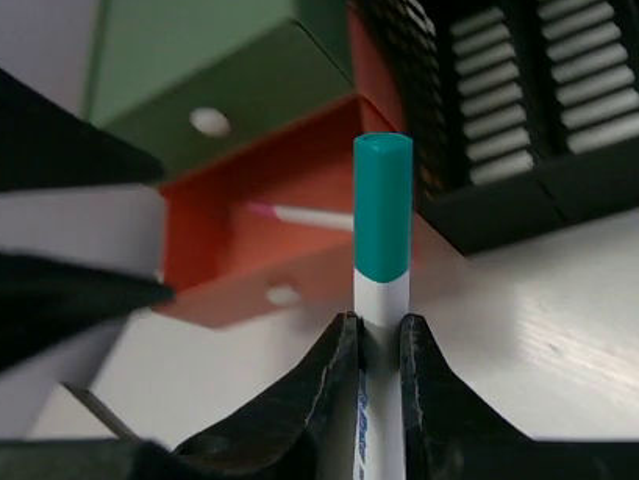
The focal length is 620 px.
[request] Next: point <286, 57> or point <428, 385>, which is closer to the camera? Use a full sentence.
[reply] Comparing point <286, 57> and point <428, 385>, the smaller distance from the camera belongs to point <428, 385>.
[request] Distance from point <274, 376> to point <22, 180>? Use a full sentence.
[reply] A straight line from point <22, 180> to point <274, 376> would be 31.6 cm long.
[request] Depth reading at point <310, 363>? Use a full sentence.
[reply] The z-distance from the camera to point <310, 363> is 11.1 cm.
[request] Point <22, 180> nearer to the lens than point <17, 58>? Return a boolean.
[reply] True
